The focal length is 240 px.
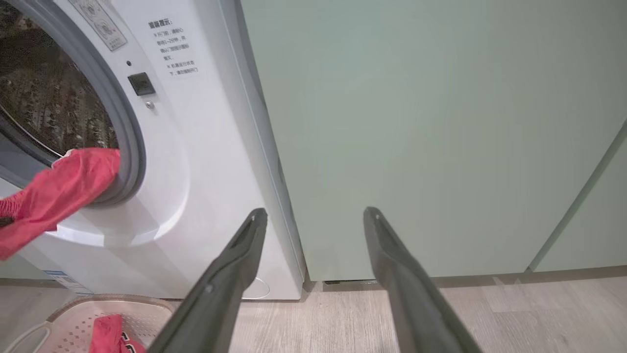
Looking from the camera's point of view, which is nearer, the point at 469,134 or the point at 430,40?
the point at 430,40

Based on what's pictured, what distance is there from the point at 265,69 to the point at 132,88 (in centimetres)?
16.1

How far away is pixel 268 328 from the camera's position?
530 mm

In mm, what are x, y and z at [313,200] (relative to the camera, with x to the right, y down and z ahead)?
(0, 5, 357)

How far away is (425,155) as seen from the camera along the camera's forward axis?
0.302 m

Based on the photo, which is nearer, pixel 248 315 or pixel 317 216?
pixel 317 216

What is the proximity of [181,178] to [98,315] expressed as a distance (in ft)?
1.333

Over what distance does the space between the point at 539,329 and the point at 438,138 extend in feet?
1.556

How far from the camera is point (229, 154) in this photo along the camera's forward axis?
297 mm

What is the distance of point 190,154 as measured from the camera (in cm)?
30.1

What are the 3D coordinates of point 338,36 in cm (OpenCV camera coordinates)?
(2.3, -15.2, 22.4)

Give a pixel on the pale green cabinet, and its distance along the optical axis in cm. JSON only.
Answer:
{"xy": [416, 122], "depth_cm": 27.5}

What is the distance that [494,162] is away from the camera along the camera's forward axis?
0.304m

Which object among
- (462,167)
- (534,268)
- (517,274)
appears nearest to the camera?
(462,167)

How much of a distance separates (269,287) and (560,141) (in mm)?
526

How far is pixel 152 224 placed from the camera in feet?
1.374

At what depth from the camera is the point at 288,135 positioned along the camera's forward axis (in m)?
0.292

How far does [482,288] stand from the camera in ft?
1.753
